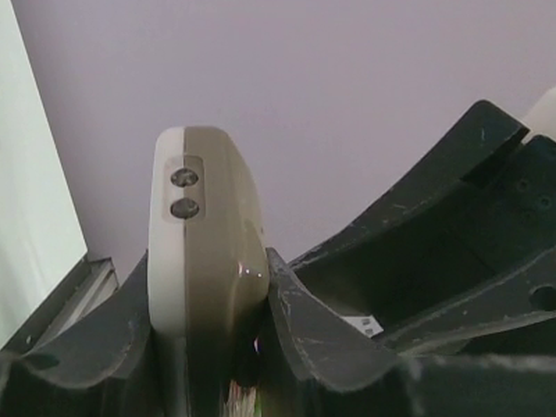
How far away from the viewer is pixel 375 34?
76.0cm

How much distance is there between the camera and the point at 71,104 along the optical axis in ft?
2.477

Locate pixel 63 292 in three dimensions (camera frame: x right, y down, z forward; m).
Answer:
(-0.258, 0.101, 0.635)

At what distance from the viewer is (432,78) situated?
780 millimetres

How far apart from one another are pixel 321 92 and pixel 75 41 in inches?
14.12

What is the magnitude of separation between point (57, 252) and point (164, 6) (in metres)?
0.368

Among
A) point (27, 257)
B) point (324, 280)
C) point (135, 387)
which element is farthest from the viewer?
point (27, 257)

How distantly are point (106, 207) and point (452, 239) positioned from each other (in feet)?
2.145

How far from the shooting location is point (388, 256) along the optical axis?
0.721ft

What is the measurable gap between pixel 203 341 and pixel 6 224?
19.54 inches

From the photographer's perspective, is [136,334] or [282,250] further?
[282,250]

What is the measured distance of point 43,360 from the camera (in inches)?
2.80

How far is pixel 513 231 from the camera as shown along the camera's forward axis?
8.49 inches

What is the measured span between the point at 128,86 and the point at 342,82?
0.306 metres

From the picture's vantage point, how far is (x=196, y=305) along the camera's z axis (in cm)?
8.8

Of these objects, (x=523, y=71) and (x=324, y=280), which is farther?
(x=523, y=71)

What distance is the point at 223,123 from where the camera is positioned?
2.554ft

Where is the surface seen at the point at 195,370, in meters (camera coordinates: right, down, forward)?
(-0.014, 0.028, 0.095)

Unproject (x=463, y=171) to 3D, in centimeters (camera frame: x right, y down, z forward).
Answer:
(7.0, -1.4, 21.4)

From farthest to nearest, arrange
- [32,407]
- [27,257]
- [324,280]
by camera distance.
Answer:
[27,257], [324,280], [32,407]

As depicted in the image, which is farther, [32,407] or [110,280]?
[110,280]

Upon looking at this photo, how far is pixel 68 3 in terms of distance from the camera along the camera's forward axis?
72.3cm

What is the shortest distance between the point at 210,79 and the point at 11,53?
26.8 centimetres
